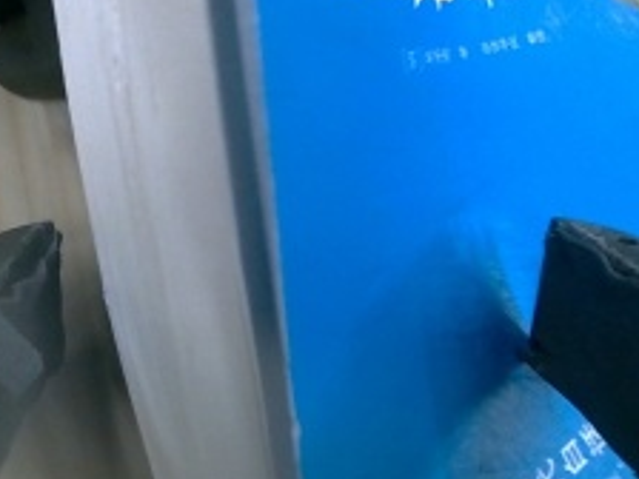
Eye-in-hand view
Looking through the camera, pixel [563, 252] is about 8.6 centimetres away.
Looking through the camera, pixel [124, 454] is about 10.2 centimetres away.
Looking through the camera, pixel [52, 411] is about 9.9 centimetres away.
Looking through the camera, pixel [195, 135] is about 6.2 centimetres away.
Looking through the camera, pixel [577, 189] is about 11.2 centimetres away.
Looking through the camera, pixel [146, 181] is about 6.4 centimetres away.
